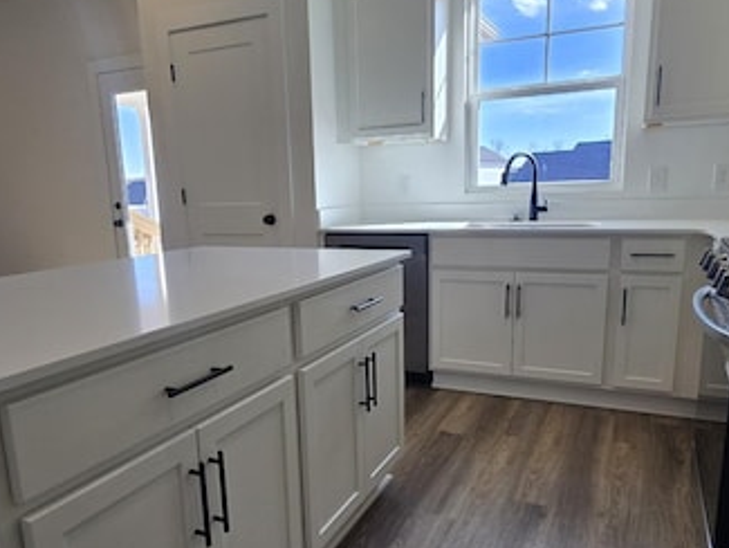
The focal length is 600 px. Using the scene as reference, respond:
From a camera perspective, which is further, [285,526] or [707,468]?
[707,468]

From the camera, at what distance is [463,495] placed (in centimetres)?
218

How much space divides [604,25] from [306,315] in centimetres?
276

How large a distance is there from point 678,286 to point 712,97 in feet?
2.84

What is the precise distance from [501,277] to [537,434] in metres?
0.80

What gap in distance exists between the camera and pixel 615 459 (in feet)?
8.01

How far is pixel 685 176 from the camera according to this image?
3248 millimetres

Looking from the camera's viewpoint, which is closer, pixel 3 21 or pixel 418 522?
pixel 418 522

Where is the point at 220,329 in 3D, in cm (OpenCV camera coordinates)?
(-30, 12, 123)

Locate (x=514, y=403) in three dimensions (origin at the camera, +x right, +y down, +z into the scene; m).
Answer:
(0.78, 0.68, 3.11)

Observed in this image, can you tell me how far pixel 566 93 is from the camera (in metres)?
3.51

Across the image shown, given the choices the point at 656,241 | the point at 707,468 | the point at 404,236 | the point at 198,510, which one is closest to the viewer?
the point at 198,510

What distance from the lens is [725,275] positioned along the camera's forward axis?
5.70 feet

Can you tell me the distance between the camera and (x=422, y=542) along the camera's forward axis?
1.89 metres

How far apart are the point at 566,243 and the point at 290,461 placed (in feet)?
6.34

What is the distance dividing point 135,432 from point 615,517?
5.57ft

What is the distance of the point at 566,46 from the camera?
350 cm

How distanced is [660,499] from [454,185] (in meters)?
2.19

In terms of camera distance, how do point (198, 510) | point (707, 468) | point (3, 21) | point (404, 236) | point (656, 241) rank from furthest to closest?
point (3, 21)
point (404, 236)
point (656, 241)
point (707, 468)
point (198, 510)

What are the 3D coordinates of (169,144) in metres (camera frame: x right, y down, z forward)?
(-1.22, -0.78, 3.80)

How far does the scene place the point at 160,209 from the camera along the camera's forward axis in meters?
3.90

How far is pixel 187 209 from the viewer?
3816 mm

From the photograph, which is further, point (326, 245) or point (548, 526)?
point (326, 245)
